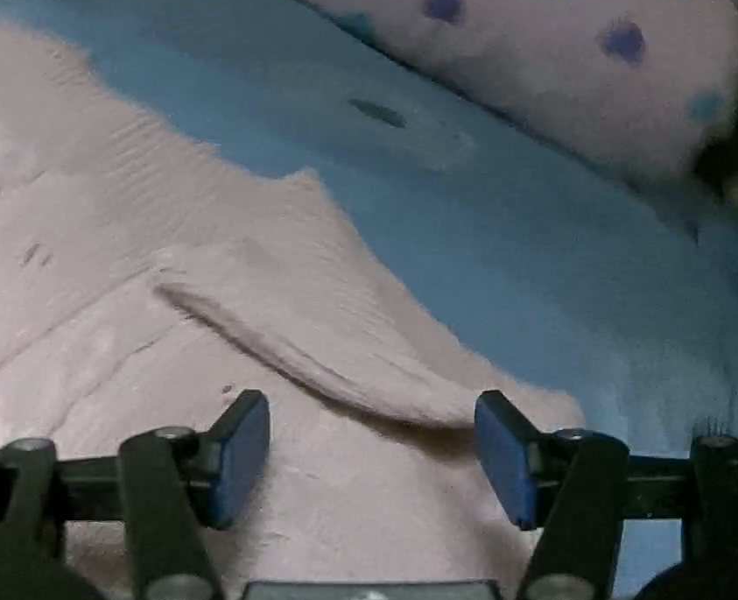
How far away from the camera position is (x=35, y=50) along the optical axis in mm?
318

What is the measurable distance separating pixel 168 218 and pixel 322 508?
15.1 centimetres

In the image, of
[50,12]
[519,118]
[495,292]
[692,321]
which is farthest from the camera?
[519,118]

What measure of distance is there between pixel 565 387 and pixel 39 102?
30.3cm

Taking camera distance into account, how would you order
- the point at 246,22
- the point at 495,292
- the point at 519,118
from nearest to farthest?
the point at 495,292, the point at 246,22, the point at 519,118

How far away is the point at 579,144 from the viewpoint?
655mm

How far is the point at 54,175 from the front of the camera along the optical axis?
22.6cm

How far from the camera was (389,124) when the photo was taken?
52.7 centimetres

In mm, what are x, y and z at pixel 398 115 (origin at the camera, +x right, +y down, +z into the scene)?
(26, -164, 564)

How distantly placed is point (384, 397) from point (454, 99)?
0.52 metres

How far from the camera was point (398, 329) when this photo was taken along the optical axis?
0.853 ft

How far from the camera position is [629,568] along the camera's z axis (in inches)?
8.73

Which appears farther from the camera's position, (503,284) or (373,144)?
(373,144)

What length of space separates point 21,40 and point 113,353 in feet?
0.82

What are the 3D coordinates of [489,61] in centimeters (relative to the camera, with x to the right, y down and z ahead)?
(12.3, -24.1, 62.5)

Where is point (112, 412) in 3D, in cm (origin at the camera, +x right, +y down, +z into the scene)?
(-7.1, 3.2, 16.9)

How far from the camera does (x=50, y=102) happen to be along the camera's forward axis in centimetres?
29.9

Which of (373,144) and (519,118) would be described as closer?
(373,144)

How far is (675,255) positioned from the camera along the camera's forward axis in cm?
57.1

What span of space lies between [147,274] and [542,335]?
21.4 centimetres

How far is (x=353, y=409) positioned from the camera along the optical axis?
21.2 centimetres

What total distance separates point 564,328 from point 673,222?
0.40 m

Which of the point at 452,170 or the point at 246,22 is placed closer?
the point at 452,170
